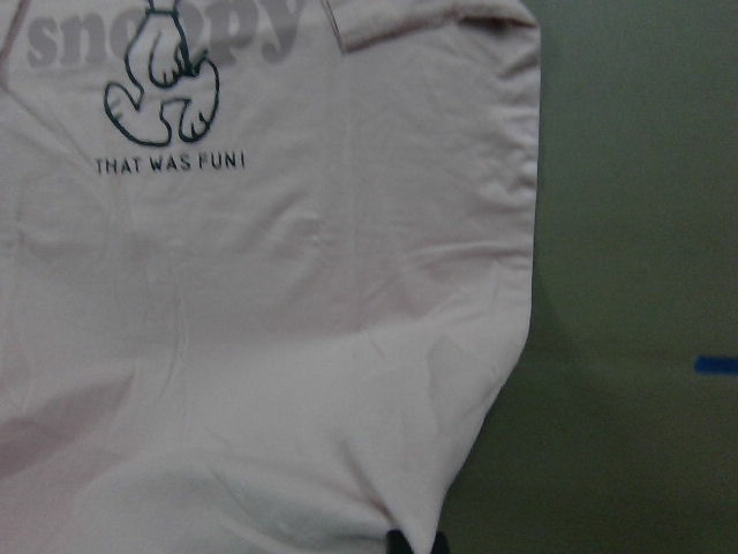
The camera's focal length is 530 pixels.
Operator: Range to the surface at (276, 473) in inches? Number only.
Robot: 8.2
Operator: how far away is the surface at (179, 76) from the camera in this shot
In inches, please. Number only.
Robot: 11.7
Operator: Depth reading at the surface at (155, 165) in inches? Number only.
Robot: 12.0
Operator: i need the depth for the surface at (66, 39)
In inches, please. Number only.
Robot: 12.2
